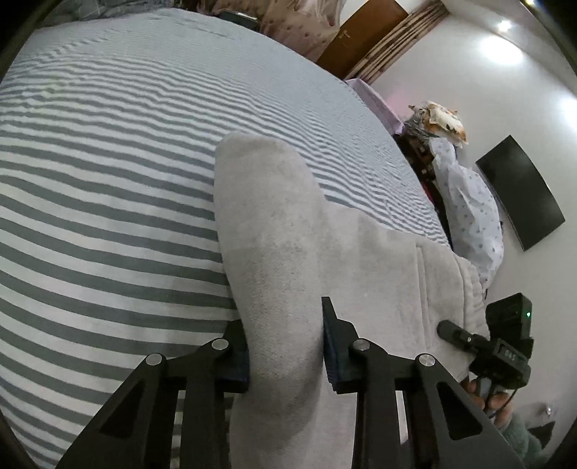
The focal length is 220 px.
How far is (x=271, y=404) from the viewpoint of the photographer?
0.07 meters

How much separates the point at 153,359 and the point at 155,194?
0.383ft

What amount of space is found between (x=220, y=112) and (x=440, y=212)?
1.68 m

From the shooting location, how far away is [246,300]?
9.8 centimetres

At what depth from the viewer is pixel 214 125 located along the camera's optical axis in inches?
8.09

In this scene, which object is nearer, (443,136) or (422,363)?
(422,363)

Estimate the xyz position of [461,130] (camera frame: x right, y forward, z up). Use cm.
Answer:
(155.1, 133.7, 102.1)

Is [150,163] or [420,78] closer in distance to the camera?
[150,163]

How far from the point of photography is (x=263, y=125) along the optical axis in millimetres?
261

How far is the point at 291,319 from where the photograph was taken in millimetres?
92

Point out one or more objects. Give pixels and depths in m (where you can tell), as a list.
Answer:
- grey-and-white striped sheet (108, 217): 0.108 m
- black screen (519, 191)

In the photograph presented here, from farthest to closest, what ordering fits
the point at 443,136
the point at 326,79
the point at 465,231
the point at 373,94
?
the point at 373,94 > the point at 443,136 > the point at 465,231 > the point at 326,79

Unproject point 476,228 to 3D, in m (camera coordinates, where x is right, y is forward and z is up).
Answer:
(1.236, 1.067, 0.101)

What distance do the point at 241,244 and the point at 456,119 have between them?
2.32 meters

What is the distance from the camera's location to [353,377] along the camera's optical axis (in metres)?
0.07

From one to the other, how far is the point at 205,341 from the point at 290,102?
1.334ft

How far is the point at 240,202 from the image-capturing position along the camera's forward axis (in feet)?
0.39

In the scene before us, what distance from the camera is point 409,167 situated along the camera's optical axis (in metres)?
0.79
